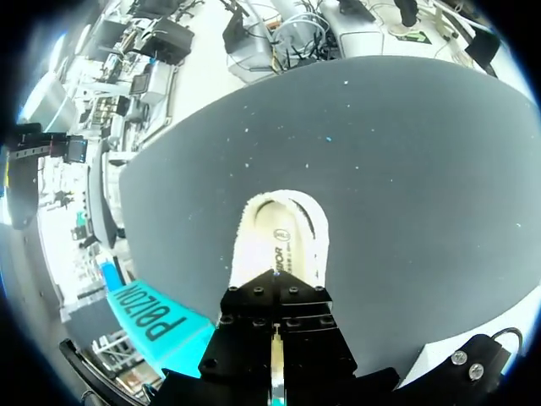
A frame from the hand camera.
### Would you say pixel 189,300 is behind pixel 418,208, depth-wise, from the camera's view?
Yep.

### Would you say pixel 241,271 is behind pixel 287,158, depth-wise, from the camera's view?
Nope.

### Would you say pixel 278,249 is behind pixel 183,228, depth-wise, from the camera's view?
Nope.

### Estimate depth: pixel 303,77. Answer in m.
0.157

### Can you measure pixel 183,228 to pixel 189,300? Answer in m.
0.165

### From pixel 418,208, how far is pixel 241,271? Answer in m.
0.172

